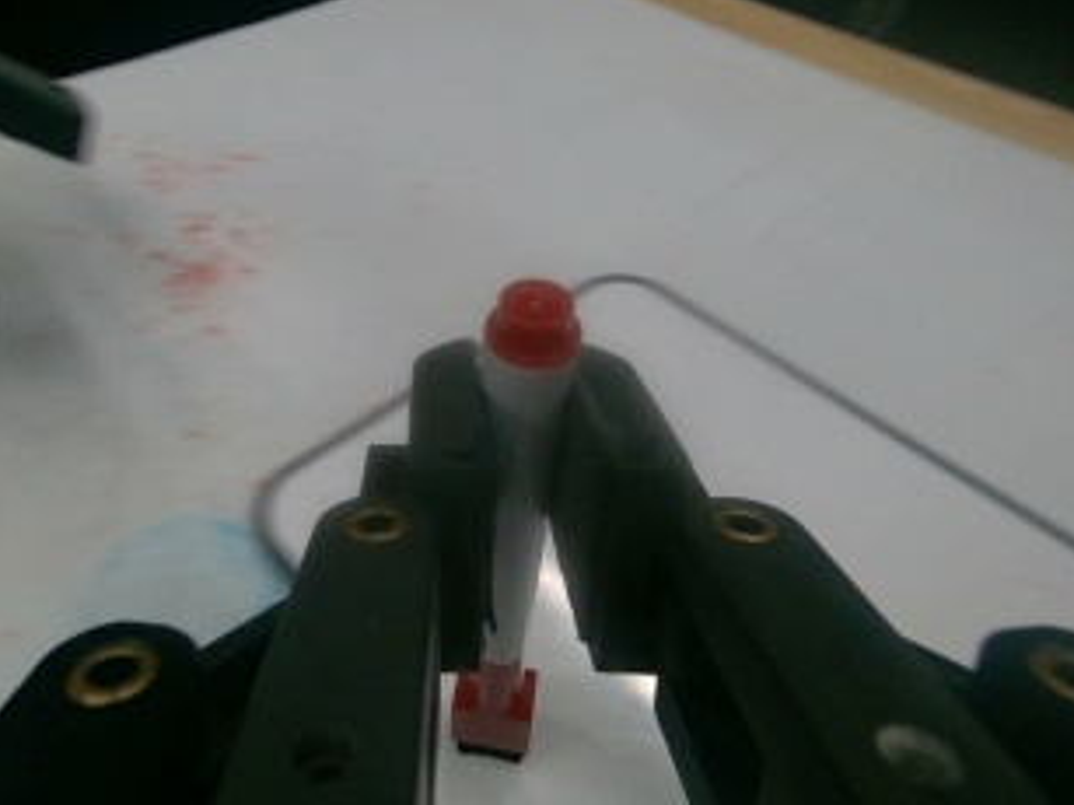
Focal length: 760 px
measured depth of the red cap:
3.5 inches
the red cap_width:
0.4 inches
